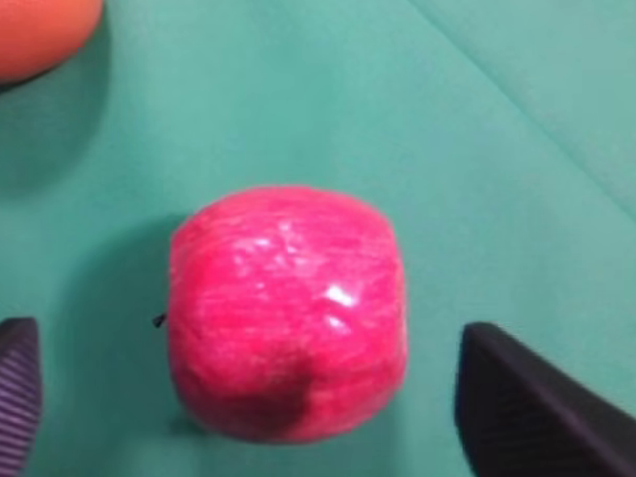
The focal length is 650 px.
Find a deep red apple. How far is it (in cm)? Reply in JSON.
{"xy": [288, 309], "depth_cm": 15.5}
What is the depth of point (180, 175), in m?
0.239
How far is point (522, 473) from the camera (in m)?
0.096
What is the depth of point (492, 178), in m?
0.232
